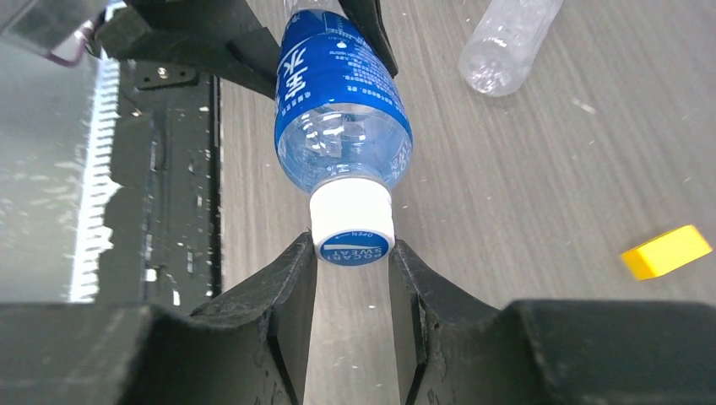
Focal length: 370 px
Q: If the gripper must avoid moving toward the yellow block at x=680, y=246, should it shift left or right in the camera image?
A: left
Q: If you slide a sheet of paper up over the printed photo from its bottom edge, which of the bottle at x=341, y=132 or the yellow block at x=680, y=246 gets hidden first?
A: the yellow block
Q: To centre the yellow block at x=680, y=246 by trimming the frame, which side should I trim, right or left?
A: left
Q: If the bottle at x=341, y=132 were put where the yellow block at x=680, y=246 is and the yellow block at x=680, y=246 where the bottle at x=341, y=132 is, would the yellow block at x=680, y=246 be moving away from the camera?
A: no
